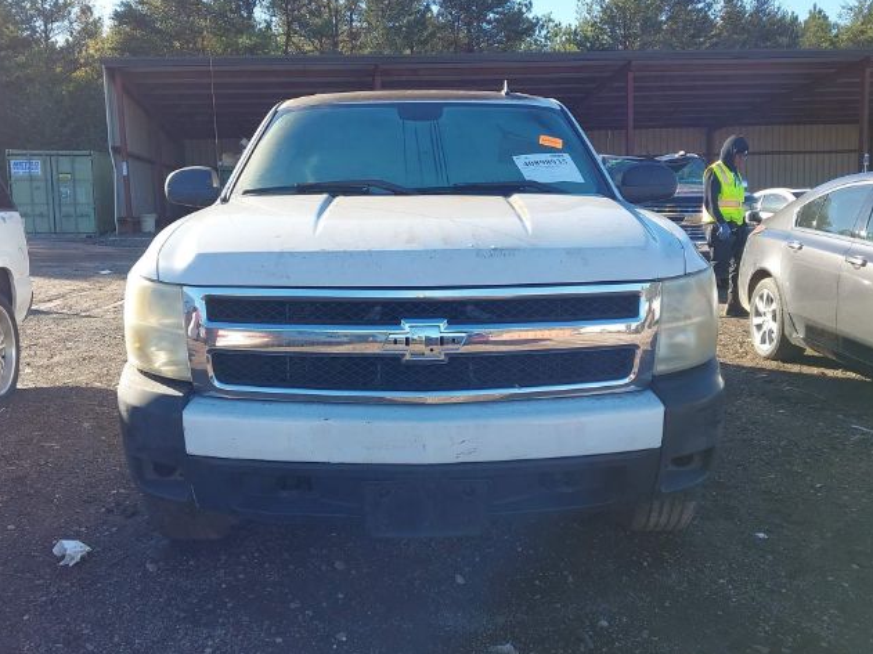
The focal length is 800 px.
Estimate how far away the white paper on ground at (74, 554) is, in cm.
333.0
